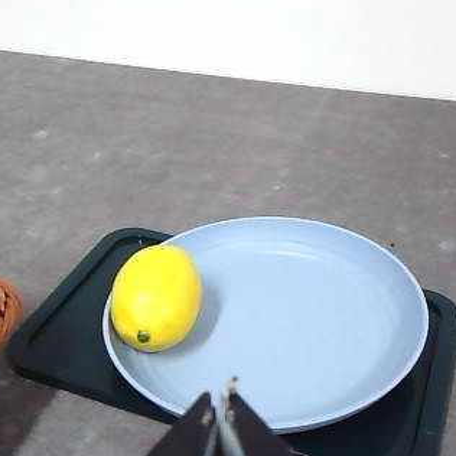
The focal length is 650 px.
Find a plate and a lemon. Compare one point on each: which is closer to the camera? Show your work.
Plate: pixel (323, 321), depth ≈ 42.0 cm
Lemon: pixel (158, 296), depth ≈ 37.7 cm
Compare the depths: 37.7 < 42.0
Closer: lemon
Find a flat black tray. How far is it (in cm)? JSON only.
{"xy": [403, 437], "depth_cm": 35.5}
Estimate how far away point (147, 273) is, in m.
0.386
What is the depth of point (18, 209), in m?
0.558
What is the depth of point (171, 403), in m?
0.353
